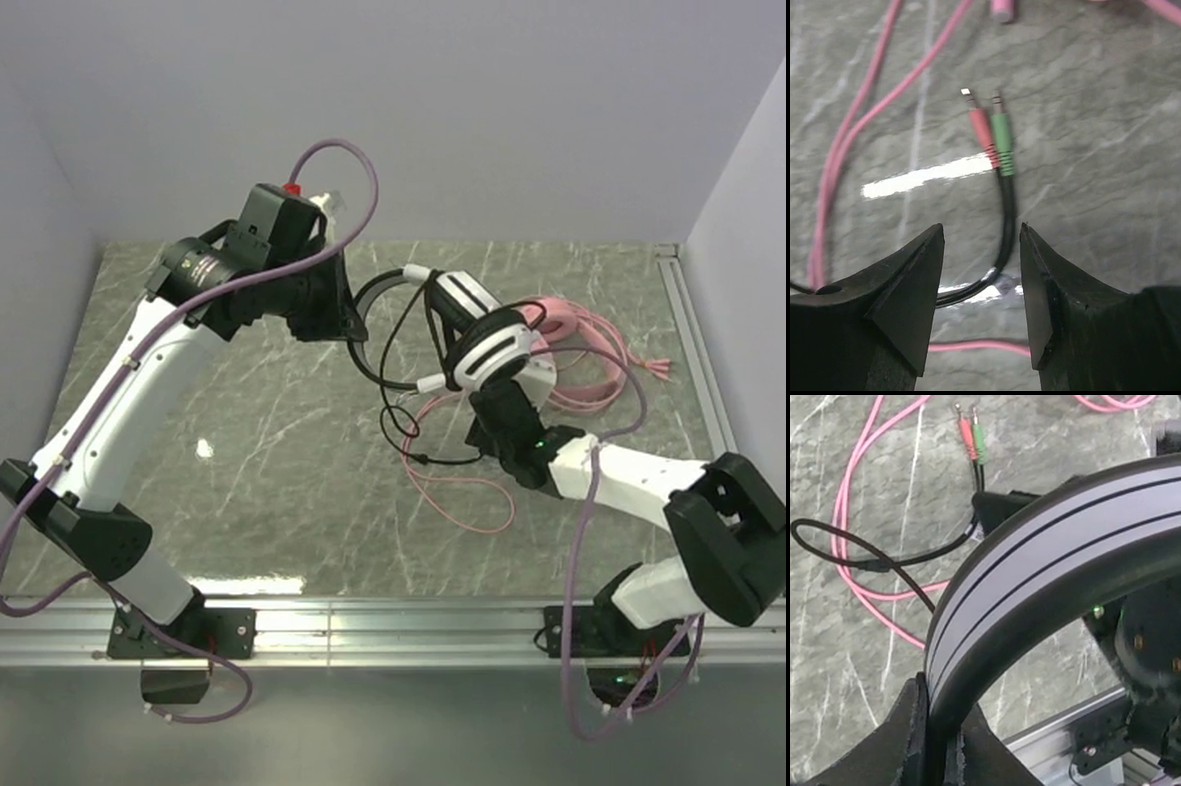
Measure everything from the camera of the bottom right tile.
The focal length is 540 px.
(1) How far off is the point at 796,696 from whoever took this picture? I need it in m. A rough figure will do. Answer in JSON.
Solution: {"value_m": 0.44}
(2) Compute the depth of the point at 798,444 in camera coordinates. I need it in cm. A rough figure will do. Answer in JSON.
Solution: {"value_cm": 41}
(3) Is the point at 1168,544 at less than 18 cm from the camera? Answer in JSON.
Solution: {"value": true}
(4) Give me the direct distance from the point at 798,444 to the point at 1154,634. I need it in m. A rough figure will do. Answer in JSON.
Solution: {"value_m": 0.30}
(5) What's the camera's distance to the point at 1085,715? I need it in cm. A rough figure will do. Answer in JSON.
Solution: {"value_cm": 60}
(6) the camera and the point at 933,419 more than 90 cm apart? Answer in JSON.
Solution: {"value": false}
